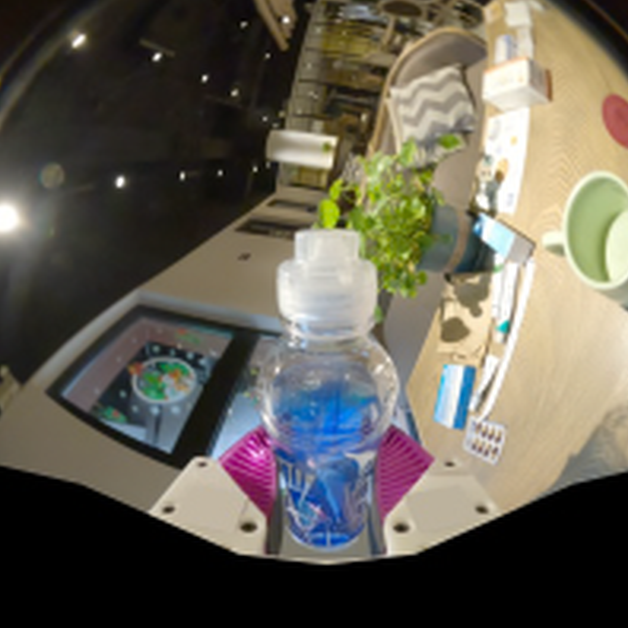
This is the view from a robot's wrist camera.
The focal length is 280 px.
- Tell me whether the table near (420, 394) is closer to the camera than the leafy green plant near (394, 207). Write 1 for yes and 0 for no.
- 0
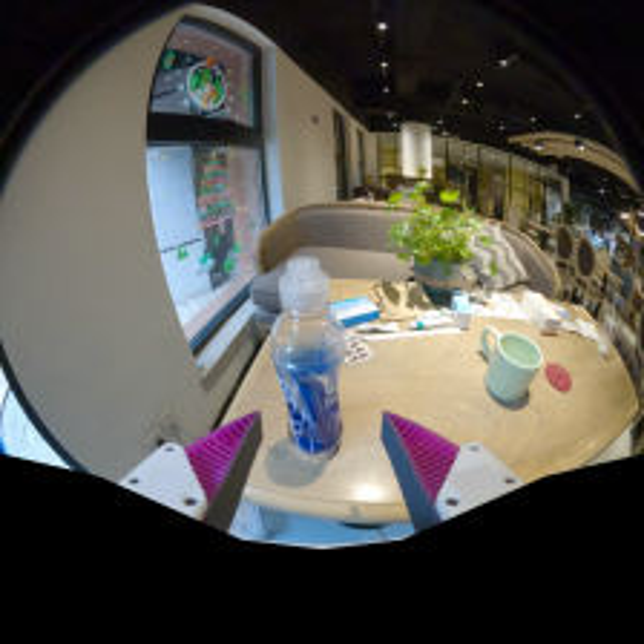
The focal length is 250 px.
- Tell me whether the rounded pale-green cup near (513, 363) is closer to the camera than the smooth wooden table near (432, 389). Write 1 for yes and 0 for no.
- 1
